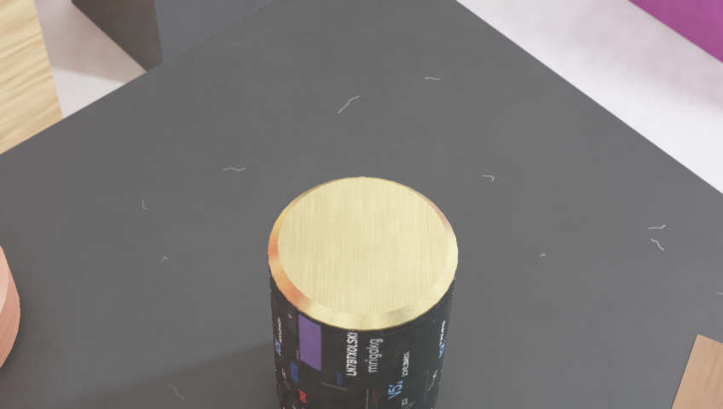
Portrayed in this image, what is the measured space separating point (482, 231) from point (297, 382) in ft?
0.512

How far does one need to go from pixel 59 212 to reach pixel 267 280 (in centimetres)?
11.5

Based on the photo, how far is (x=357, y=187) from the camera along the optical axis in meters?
0.477

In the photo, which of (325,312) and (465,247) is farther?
(465,247)

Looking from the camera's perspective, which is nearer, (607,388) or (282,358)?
(282,358)

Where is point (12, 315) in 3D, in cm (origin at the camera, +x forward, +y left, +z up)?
(54.6, 16.0, -5.1)

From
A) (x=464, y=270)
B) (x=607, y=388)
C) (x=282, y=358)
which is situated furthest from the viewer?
(x=464, y=270)

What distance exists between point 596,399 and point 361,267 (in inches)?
6.14

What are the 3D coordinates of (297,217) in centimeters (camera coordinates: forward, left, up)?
(46.7, 2.5, -0.5)

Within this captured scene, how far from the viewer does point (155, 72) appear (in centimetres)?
67.0

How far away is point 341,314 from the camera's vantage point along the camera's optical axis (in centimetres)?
44.0

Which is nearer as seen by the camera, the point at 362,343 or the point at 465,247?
the point at 362,343

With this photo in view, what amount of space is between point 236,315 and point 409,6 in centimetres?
23.9

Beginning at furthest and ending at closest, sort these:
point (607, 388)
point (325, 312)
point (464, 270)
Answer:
1. point (464, 270)
2. point (607, 388)
3. point (325, 312)

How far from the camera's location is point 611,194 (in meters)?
0.621

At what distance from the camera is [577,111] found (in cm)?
65.8

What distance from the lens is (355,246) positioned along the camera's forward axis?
45.9 cm

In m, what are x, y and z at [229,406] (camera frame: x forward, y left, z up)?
(0.538, 0.060, -0.092)

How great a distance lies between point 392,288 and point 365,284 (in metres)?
0.010

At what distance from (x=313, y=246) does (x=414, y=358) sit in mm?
60

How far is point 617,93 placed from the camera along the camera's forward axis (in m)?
1.853

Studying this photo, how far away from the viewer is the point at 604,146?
0.642 metres

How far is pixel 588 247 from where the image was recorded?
0.599m
